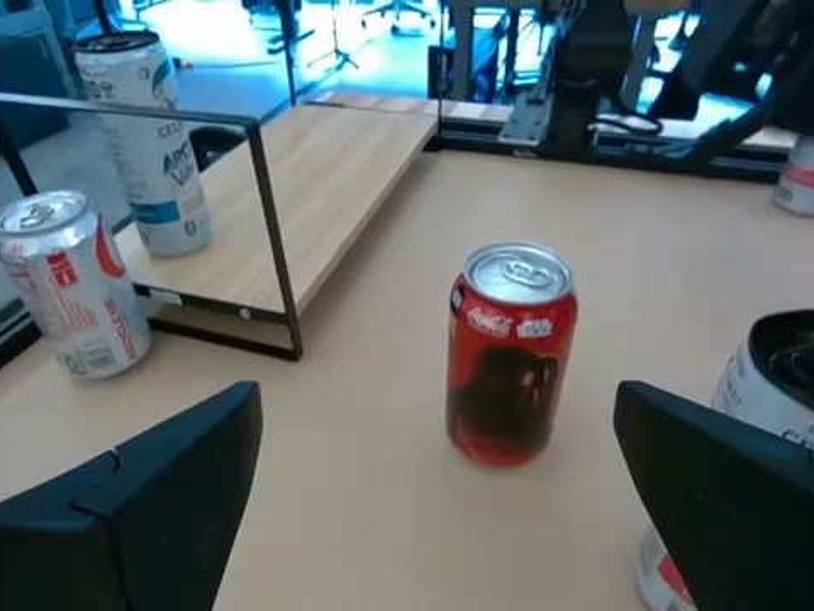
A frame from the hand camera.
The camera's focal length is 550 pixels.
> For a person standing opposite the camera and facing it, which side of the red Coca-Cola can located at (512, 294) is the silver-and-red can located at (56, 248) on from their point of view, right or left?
Right.
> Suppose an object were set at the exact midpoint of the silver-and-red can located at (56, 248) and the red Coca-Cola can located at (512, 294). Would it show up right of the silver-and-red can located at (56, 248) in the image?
Yes.
